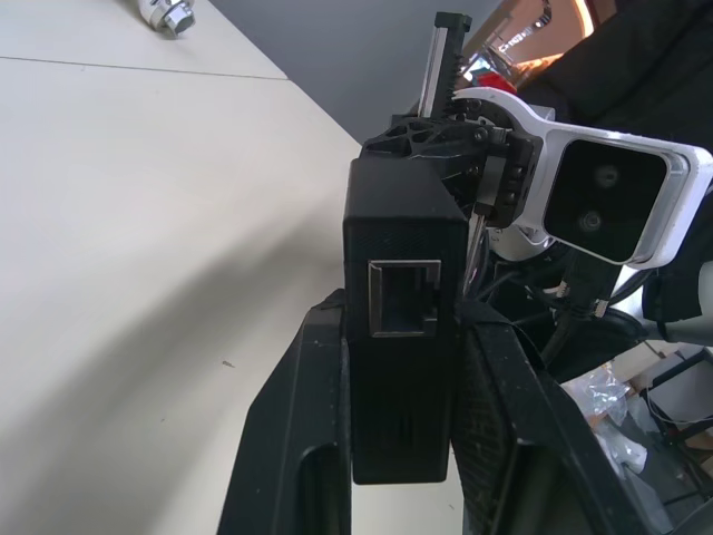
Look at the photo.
Measured from the camera, the closer of pixel (x=399, y=281) and pixel (x=240, y=252) is pixel (x=399, y=281).
When pixel (x=431, y=299) and pixel (x=246, y=301) are compared by distance to the camera, the closer is pixel (x=431, y=299).
Of the two, pixel (x=150, y=439) and pixel (x=400, y=322), the farther is pixel (x=150, y=439).
